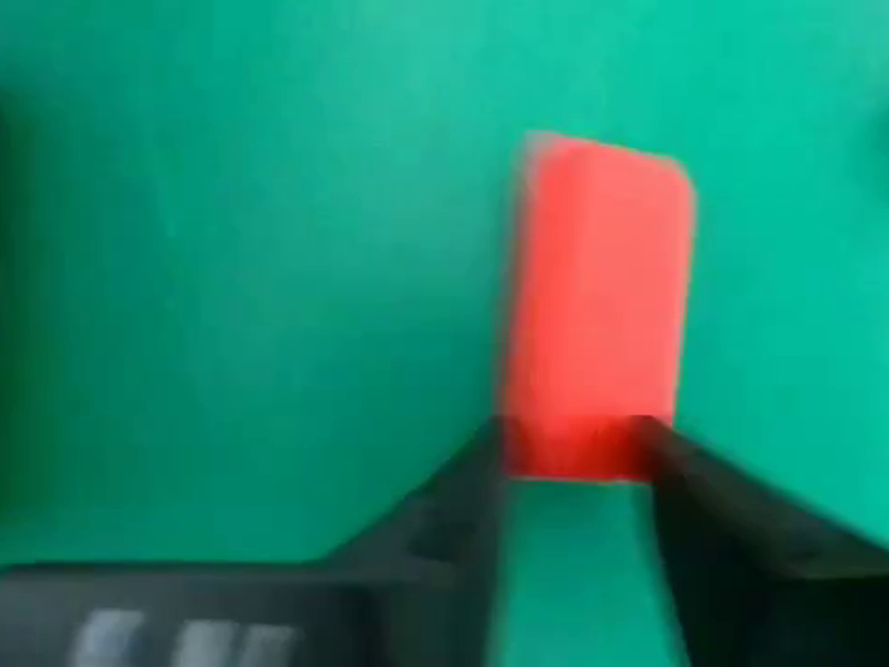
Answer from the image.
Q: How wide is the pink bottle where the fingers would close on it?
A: not visible
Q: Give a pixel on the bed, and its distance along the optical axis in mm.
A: not found
